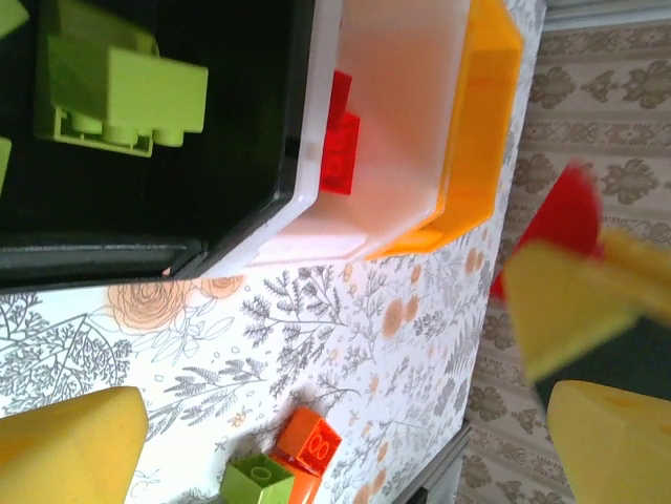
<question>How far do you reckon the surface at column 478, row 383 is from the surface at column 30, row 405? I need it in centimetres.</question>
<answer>73.1 cm</answer>
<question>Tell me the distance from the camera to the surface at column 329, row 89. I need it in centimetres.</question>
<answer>14.1 cm</answer>
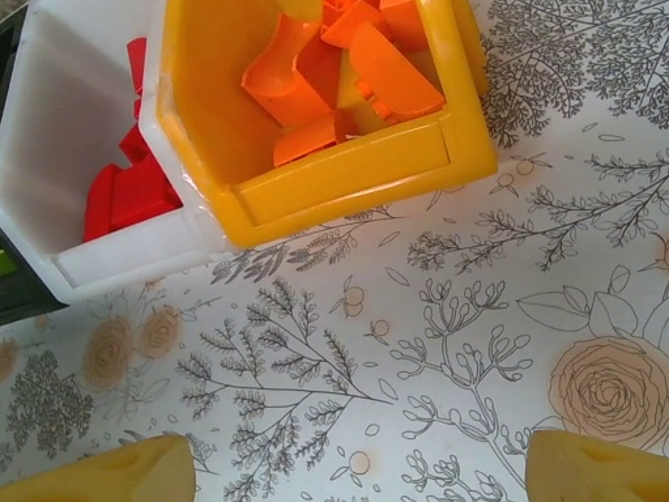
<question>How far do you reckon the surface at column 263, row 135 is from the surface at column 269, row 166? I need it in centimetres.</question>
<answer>1.7 cm</answer>
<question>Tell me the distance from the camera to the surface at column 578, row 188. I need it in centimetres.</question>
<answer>19.3 cm</answer>
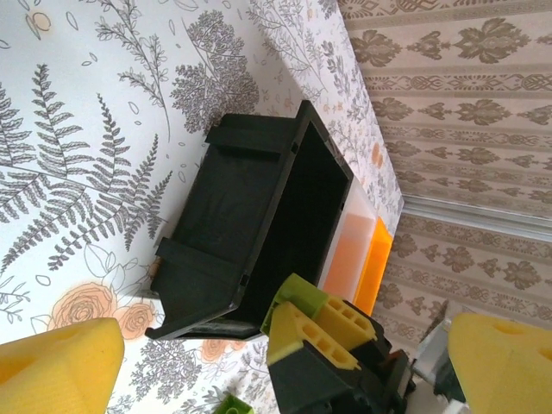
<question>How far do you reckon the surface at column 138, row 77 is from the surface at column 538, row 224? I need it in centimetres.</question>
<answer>89.7 cm</answer>
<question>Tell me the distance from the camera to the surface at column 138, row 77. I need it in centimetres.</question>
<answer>20.2 cm</answer>
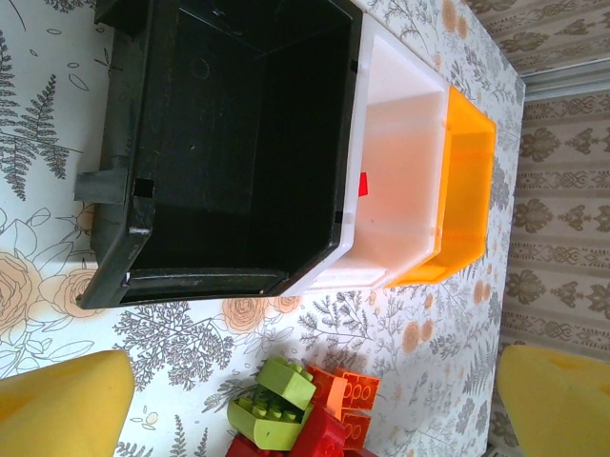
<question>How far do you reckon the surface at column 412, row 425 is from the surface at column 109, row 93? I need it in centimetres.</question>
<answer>48.8 cm</answer>
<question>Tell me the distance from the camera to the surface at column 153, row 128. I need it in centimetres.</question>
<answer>13.6 cm</answer>
